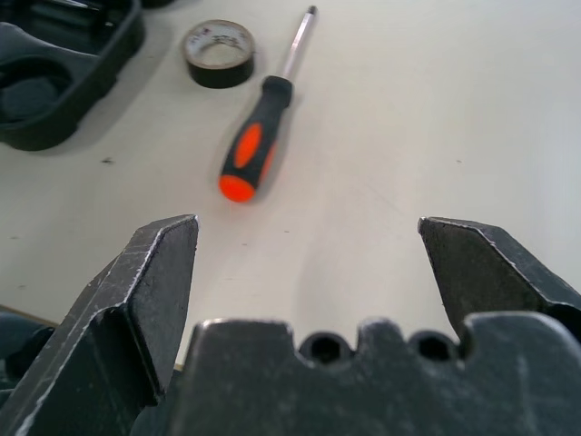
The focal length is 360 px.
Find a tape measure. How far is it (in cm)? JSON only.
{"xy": [219, 45], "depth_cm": 26.9}
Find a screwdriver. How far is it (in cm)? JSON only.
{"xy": [249, 158], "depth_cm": 21.2}
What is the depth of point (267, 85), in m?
0.25
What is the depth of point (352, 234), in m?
0.22
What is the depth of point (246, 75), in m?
0.26
